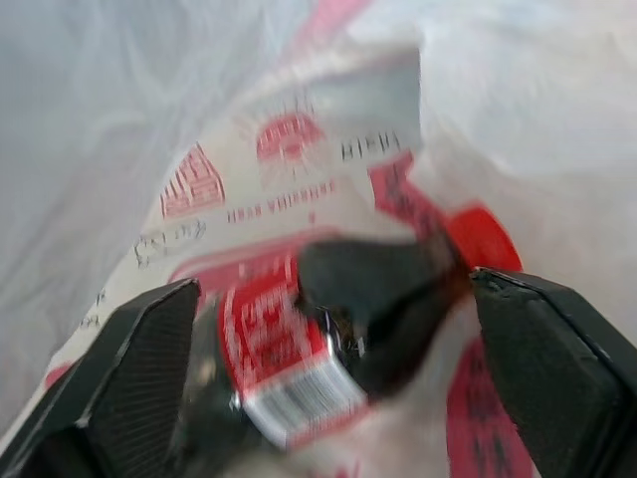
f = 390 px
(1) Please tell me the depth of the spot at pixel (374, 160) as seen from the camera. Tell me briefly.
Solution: From where the picture was taken, the spot at pixel (374, 160) is about 16.0 centimetres away.
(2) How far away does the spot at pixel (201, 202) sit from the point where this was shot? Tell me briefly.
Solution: Looking through the camera, the spot at pixel (201, 202) is about 17.6 centimetres away.
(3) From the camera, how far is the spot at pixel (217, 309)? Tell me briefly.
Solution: The spot at pixel (217, 309) has a depth from the camera of 12.3 centimetres.
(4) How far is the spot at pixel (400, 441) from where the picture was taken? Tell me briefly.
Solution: Relative to the camera, the spot at pixel (400, 441) sits at a depth of 11.1 centimetres.
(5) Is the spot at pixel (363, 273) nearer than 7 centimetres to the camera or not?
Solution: no
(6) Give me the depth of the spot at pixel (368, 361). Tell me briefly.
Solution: Along the camera's viewing axis, the spot at pixel (368, 361) is 10.4 centimetres out.
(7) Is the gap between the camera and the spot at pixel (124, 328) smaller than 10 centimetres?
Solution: yes
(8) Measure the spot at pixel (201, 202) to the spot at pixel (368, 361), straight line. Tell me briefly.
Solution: Going straight from the spot at pixel (201, 202) to the spot at pixel (368, 361) covers 10.9 centimetres.
